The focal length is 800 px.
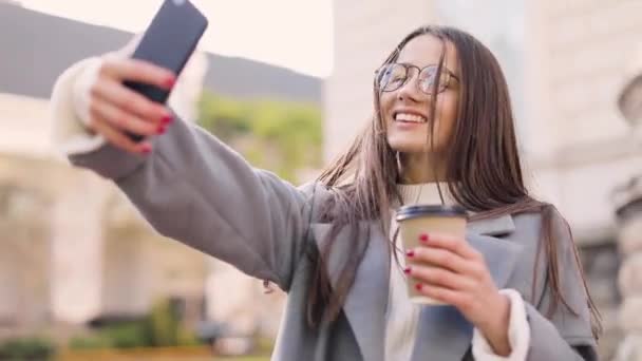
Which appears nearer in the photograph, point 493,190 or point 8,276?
point 493,190

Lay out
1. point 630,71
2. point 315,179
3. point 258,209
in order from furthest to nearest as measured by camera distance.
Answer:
point 630,71, point 315,179, point 258,209

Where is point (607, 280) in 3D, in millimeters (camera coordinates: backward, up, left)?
(-2947, -369, -1059)

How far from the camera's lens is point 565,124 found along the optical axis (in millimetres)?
3834

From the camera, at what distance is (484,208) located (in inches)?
39.4

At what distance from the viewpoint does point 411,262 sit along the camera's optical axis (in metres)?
0.75

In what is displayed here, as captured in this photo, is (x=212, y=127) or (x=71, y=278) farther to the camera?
(x=212, y=127)

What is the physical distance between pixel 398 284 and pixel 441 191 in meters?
0.14

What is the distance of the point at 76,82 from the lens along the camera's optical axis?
69cm

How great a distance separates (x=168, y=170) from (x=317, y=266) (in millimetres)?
258

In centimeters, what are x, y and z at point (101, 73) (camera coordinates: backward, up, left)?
(-67, 9, 18)

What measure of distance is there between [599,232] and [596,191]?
1.94 ft

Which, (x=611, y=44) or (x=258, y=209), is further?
(x=611, y=44)

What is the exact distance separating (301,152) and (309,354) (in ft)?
42.8

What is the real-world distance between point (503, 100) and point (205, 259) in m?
12.5

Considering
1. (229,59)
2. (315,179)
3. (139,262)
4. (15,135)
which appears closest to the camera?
(315,179)

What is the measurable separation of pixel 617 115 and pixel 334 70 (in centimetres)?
199

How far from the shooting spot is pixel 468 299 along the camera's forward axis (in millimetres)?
763

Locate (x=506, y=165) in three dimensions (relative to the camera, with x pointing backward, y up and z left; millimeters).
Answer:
(-1034, 20, -240)

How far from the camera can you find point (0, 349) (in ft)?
33.8

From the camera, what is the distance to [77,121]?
2.27 feet

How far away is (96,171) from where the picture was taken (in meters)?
0.71

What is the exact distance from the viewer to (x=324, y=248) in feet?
3.06
